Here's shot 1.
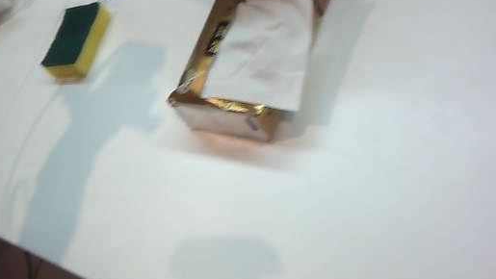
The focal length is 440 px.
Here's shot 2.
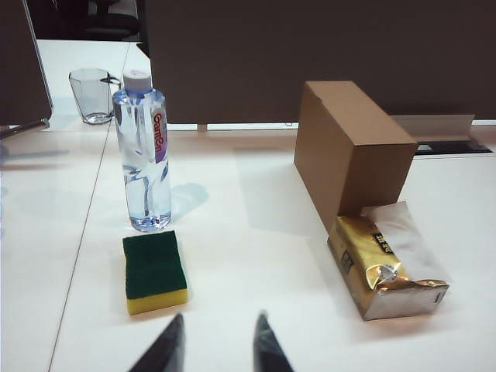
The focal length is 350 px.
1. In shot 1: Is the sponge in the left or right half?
left
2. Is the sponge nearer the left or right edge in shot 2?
left
